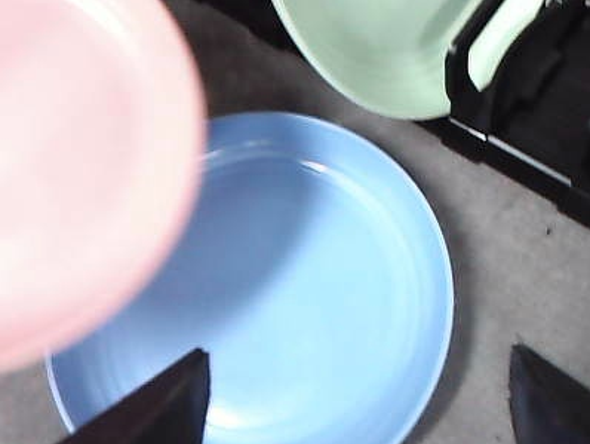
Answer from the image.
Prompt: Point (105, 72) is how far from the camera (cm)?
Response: That's 31.2 cm.

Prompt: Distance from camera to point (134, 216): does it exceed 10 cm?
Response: yes

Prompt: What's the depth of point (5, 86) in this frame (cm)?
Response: 30.9 cm from the camera.

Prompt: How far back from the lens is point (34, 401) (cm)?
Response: That's 35.4 cm.

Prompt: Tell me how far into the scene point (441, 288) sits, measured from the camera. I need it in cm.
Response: It's about 31.4 cm away.

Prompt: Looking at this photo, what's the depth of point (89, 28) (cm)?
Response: 31.3 cm from the camera.

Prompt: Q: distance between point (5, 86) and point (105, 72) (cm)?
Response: Somewhere around 4.3 cm.

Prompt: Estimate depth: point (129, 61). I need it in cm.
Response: It's 31.2 cm away.

